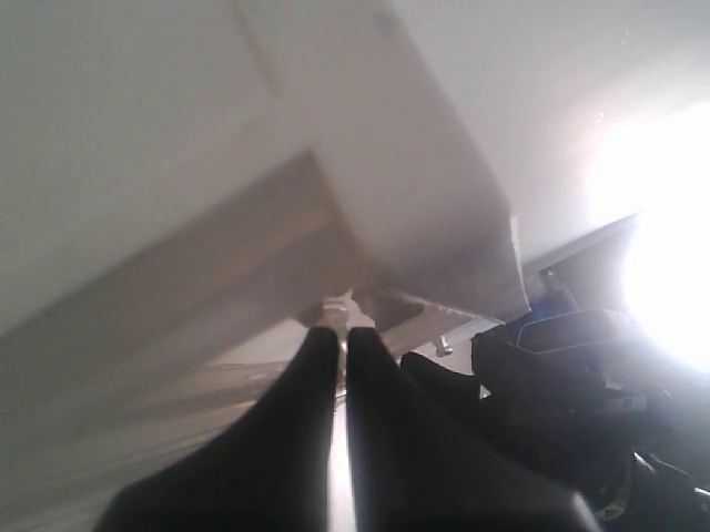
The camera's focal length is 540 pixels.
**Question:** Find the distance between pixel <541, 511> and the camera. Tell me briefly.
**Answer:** Estimated at 5.2 centimeters.

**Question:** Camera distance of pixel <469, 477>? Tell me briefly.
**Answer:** Roughly 6.1 centimeters from the viewpoint.

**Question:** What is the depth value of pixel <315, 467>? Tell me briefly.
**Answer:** About 6.3 centimeters.

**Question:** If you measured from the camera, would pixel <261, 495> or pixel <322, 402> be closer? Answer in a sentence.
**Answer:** That would be pixel <261, 495>.

